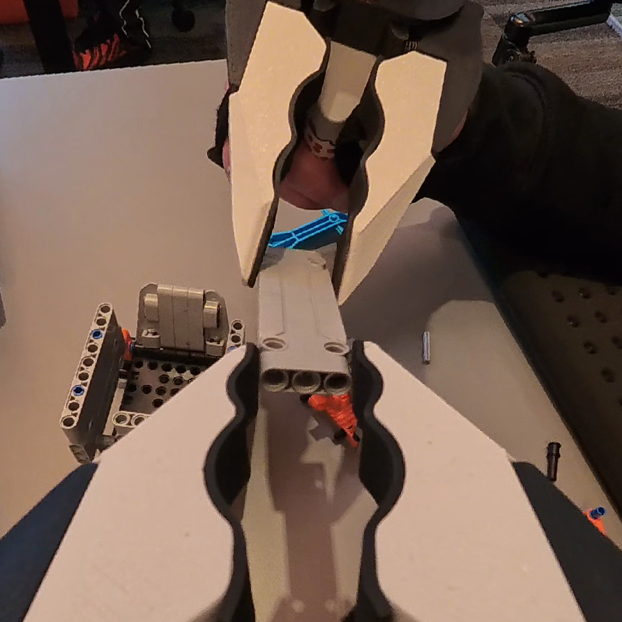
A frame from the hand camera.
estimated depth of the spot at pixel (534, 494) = 8.3 cm.
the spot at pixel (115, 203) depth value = 43.3 cm.
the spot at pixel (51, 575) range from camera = 6.8 cm.
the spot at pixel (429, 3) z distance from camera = 23.0 cm.
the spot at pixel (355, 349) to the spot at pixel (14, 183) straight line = 39.2 cm.
